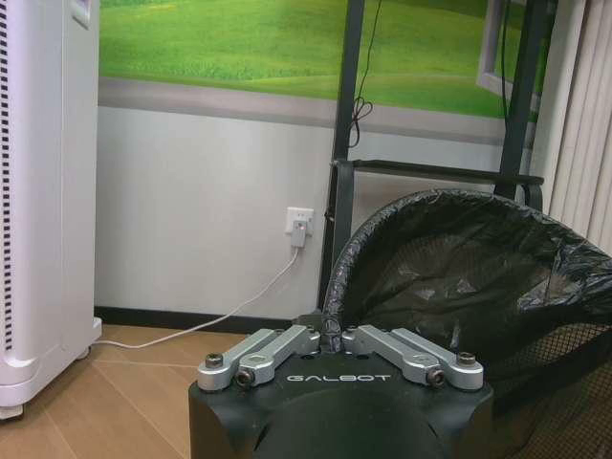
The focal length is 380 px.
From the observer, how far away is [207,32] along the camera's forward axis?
3.645 ft

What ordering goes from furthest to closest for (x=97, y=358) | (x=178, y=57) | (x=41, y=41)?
(x=178, y=57) > (x=97, y=358) > (x=41, y=41)

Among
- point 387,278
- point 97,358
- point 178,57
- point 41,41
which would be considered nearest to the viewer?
point 387,278

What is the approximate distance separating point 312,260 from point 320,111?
0.47 metres

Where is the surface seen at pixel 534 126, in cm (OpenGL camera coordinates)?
(73.1, 34.7, -120.0)

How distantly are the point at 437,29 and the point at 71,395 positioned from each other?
1.40 m

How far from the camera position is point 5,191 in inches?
25.41

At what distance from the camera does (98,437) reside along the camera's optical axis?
2.380 ft

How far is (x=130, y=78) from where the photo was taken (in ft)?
3.67

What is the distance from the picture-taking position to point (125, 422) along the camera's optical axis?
776 mm

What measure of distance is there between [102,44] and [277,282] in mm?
891

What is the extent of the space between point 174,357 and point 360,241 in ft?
3.30

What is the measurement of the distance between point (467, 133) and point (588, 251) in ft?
3.52

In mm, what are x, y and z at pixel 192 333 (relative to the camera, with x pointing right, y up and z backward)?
(-373, -322, -1221)

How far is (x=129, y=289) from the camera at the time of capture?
48.02 inches

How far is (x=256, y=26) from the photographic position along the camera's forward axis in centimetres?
111.6

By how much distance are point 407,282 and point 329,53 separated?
3.486ft

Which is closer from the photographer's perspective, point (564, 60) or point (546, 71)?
point (564, 60)

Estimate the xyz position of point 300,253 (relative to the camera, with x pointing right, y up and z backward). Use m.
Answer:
(-0.021, -0.063, -1.229)

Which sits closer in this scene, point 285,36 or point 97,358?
point 97,358

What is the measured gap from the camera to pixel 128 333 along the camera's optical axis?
46.01 inches

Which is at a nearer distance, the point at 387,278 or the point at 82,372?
the point at 387,278

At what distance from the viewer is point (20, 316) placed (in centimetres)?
69.0
